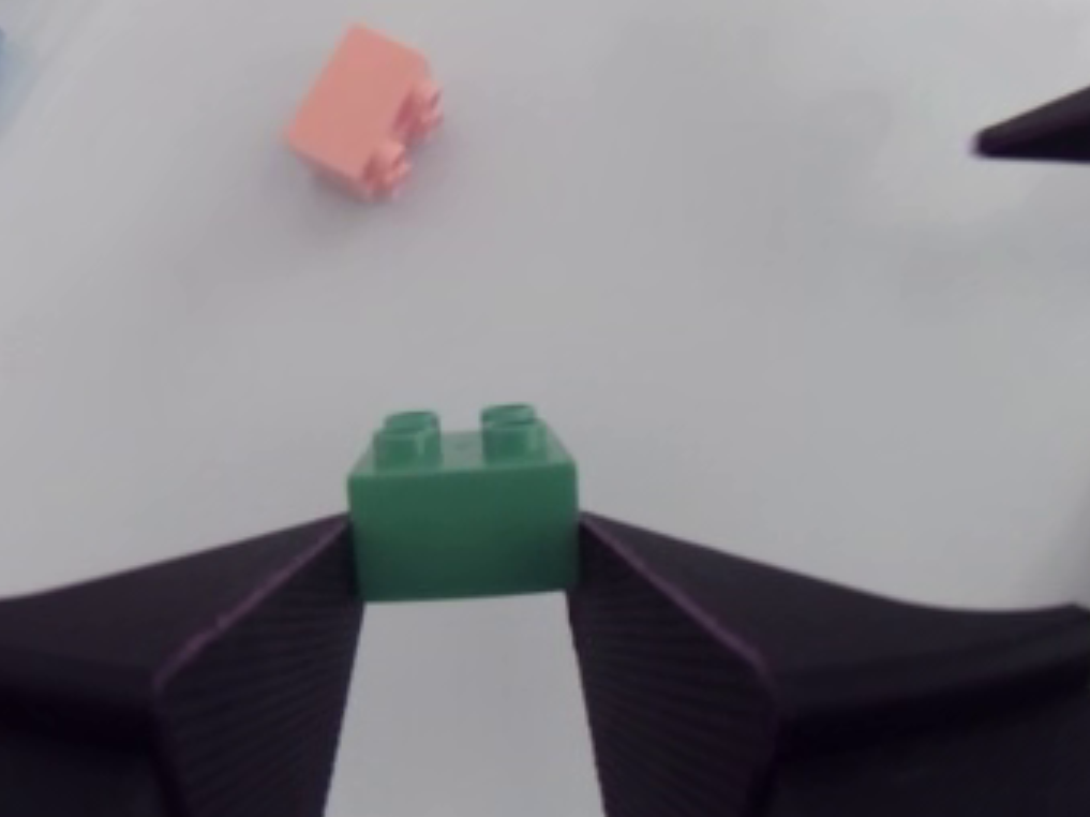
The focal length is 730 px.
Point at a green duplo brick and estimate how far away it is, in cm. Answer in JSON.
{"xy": [467, 500], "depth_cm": 9.6}
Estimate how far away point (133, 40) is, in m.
0.179
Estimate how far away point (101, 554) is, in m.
0.176
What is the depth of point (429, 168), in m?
0.177
